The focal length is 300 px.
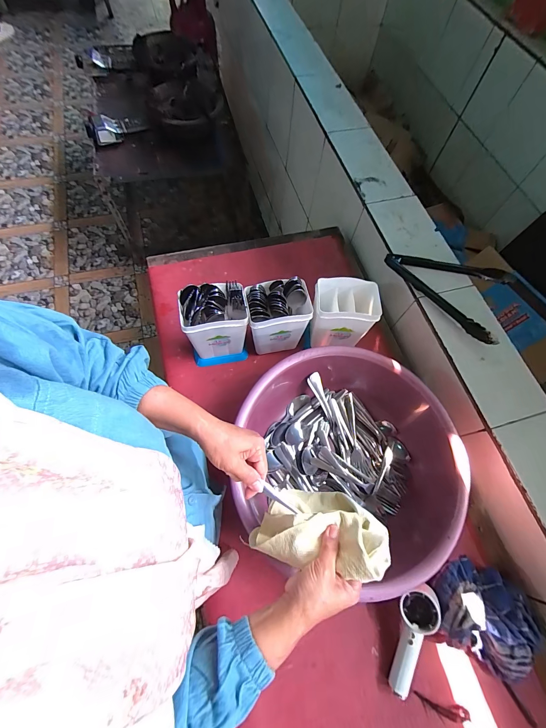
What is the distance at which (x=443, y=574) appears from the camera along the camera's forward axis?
51.3 cm

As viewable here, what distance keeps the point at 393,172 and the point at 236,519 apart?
0.949m

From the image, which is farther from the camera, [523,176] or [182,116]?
[523,176]

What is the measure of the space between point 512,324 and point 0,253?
2.424 meters

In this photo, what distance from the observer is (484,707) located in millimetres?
469

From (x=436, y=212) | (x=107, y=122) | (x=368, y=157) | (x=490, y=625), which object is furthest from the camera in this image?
(x=436, y=212)

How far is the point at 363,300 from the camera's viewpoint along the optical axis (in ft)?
2.083

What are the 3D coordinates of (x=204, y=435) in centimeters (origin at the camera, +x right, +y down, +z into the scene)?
(-8.1, 8.4, 34.8)

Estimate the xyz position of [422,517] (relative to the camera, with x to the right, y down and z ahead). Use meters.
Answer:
(0.314, 0.322, 0.620)

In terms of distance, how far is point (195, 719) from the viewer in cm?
27.1

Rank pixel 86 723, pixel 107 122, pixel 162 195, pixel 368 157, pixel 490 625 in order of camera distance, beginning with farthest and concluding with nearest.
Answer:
pixel 162 195, pixel 107 122, pixel 368 157, pixel 490 625, pixel 86 723

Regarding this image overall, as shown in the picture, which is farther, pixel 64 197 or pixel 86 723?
pixel 64 197

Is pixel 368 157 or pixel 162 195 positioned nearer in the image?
pixel 368 157

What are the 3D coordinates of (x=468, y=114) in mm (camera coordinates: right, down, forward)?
(1013, -1294, 1533)

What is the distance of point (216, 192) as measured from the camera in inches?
66.31

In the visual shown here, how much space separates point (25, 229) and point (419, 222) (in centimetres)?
195.5

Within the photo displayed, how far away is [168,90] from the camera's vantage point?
1.285m

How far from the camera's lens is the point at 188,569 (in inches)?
10.56

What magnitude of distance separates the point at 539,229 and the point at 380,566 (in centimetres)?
158.7

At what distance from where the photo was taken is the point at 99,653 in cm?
17.1

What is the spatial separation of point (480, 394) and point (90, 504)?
2.128 ft

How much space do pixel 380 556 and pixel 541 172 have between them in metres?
1.827

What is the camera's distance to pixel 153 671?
18.8cm
